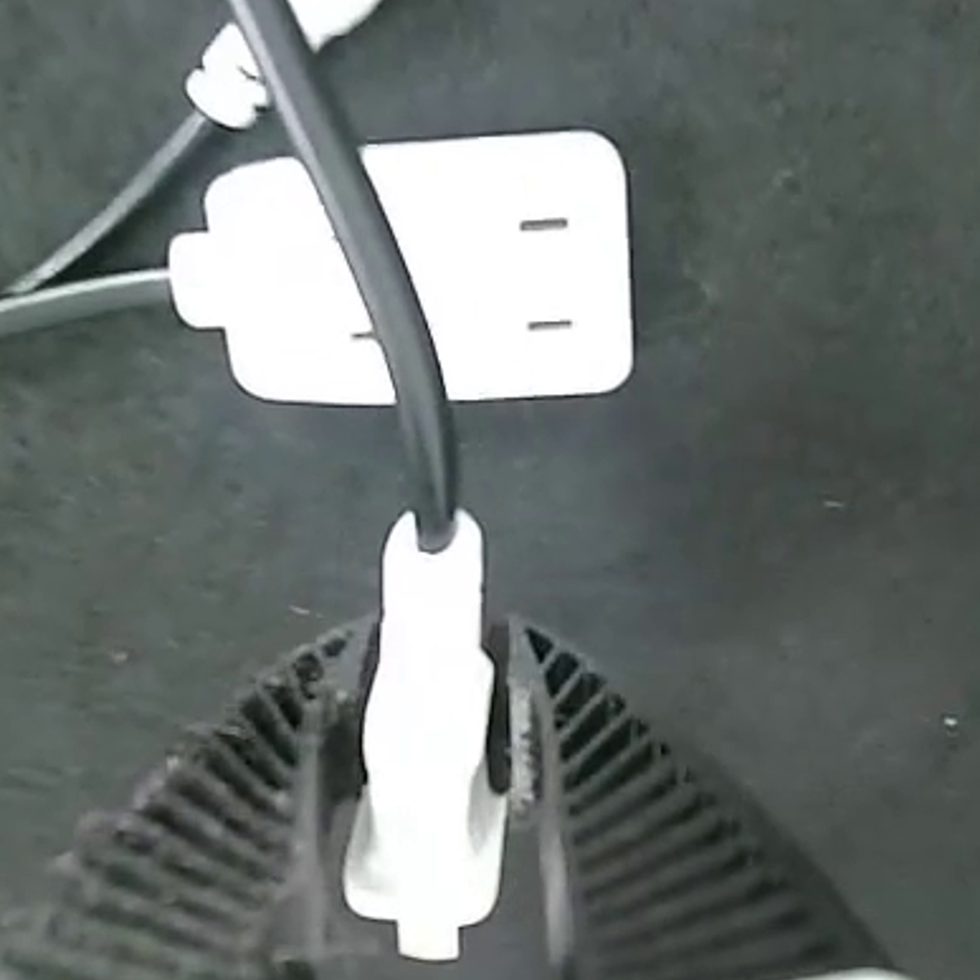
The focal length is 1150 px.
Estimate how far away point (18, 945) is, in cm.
8.6
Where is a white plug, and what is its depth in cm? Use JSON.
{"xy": [424, 725], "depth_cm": 11.9}
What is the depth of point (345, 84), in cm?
14.7
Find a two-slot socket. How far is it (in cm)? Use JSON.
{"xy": [469, 267], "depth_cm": 13.6}
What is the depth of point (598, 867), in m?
0.096
